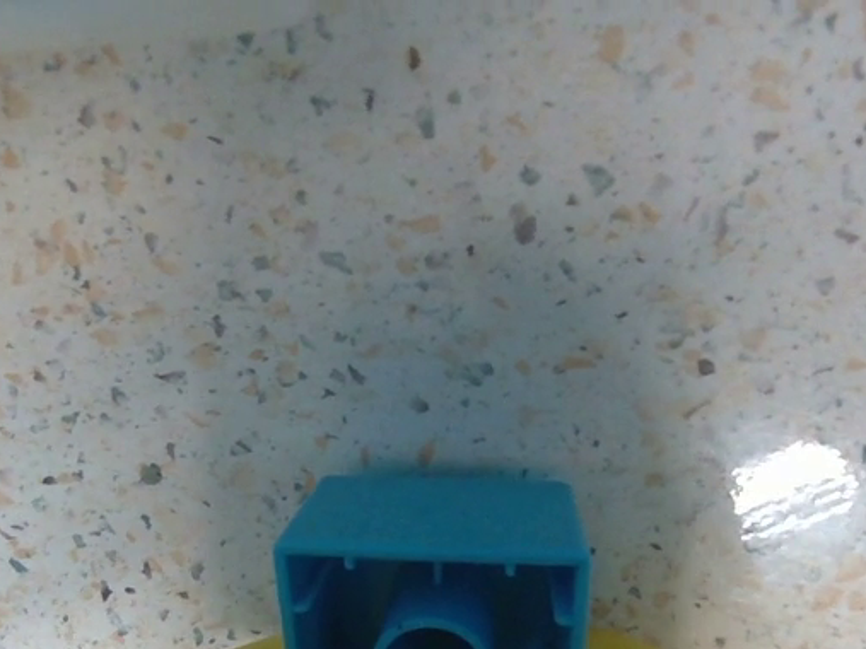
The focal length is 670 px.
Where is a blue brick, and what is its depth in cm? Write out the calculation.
Location: (434, 590)
Opposite edges: (286, 647), (583, 647)
Apparent size = 583 − 286 = 297 px
True size ≈ 3.1 cm
Depth = focal length × true size / apparent size = 670 × 3.1 / 297 = 7.0 cm
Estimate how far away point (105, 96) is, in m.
0.083
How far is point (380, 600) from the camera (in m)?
0.086
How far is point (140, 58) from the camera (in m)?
0.081
